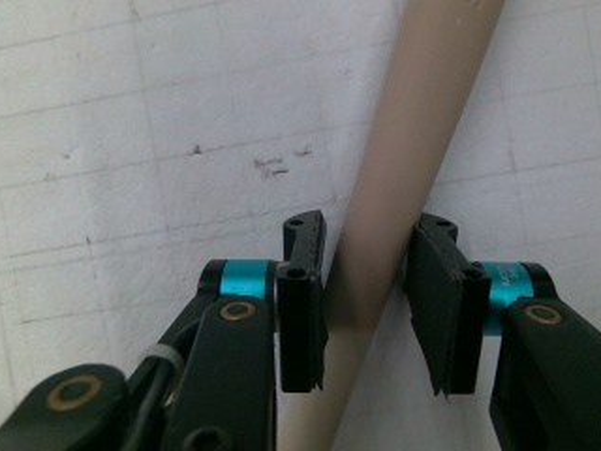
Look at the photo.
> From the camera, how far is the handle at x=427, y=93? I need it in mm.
80 mm.
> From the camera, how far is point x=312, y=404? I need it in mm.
92 mm.
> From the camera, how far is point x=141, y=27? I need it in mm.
116 mm.
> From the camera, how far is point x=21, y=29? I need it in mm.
120 mm.
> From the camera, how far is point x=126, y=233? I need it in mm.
119 mm.
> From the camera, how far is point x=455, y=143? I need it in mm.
106 mm.
